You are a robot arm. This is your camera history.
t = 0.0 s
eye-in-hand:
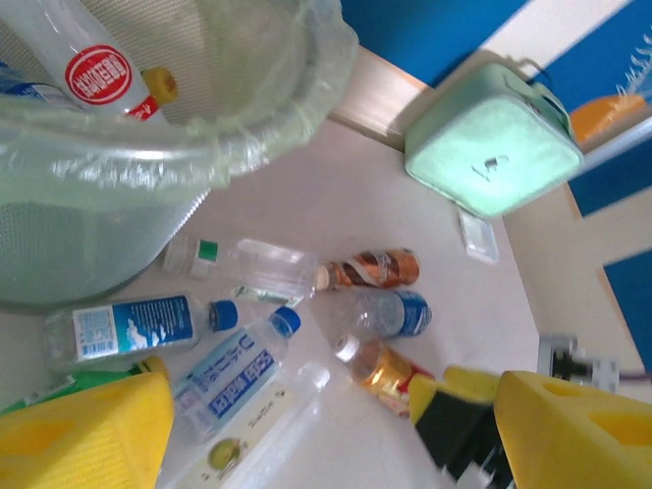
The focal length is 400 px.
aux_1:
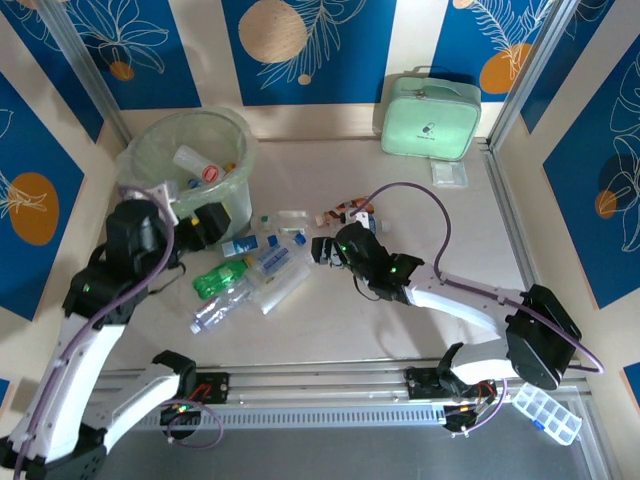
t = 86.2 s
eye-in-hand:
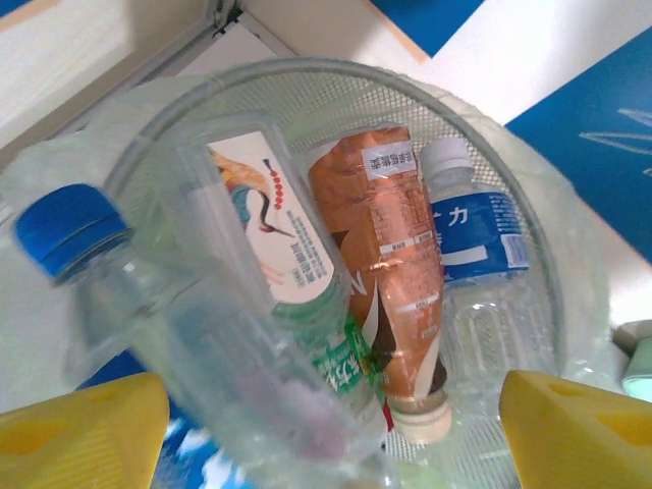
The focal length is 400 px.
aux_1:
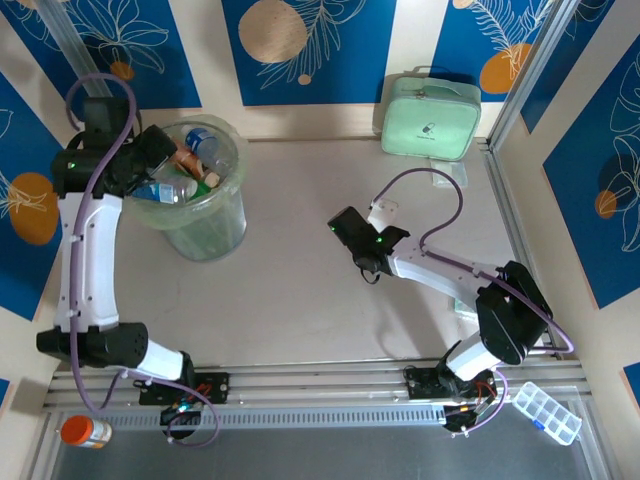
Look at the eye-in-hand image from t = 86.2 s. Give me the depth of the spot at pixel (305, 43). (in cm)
56.1 cm.
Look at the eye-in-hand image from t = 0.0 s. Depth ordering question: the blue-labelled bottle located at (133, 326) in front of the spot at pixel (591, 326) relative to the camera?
Yes.
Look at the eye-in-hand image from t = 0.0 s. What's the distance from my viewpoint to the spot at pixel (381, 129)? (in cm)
76.8 cm.
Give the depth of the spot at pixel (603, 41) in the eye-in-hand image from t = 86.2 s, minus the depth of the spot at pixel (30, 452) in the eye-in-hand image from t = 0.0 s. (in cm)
31.3 cm.
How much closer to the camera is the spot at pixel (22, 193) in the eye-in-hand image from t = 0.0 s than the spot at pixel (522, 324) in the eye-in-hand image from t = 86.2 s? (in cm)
7.1 cm.
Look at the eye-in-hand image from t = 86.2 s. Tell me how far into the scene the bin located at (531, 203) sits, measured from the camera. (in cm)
25.4 cm.
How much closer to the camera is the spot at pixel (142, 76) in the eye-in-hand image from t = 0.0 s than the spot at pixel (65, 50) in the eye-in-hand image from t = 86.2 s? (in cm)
5.3 cm.
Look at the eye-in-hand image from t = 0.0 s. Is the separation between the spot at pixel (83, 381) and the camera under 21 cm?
No.
